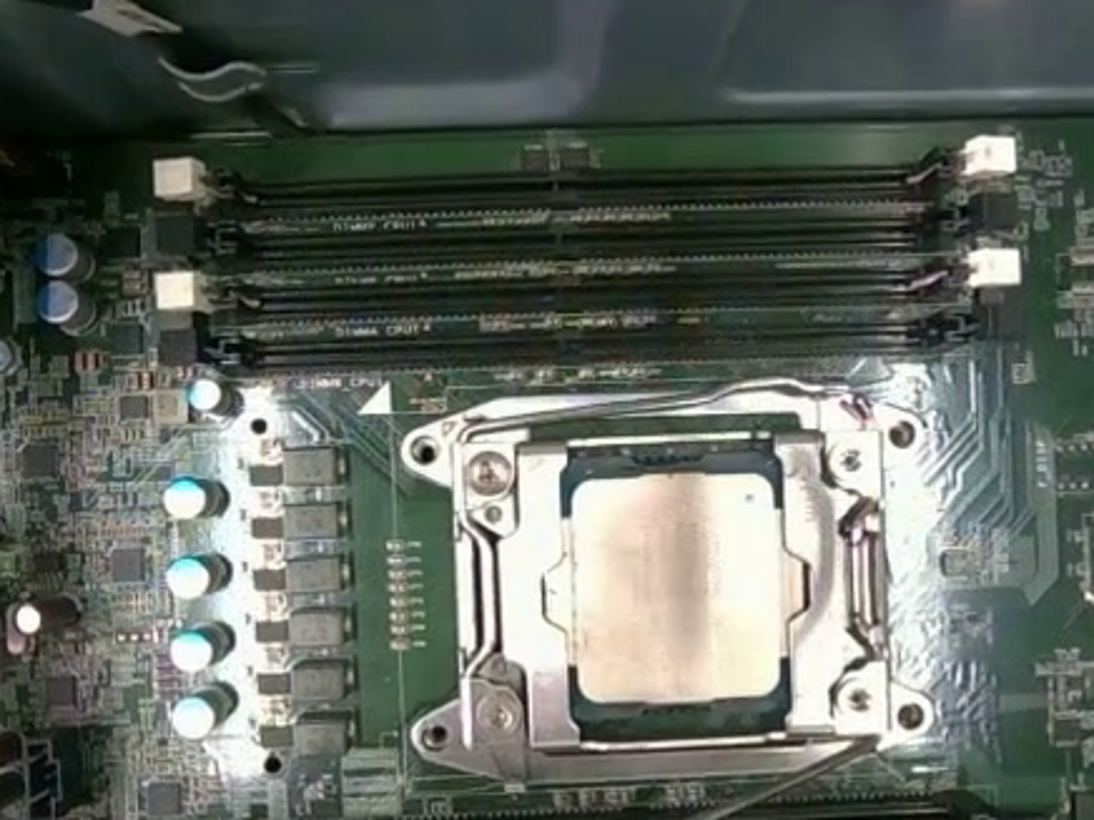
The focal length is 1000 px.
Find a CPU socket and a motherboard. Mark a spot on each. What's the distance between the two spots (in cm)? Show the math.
CPU socket: pixel (673, 555), depth ≈ 19.0 cm
Motherboard: pixel (422, 510), depth ≈ 19.7 cm
Offset across the image ≈ 4.9 cm
Depth offset = 19.7 - 19.0 = 0.7 cm
Distance = √(offset across the image² + depth offset²) = √(4.9² + 0.7²) = 4.9 cm
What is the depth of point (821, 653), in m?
0.193
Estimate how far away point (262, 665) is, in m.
0.196
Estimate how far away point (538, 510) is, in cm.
19.1
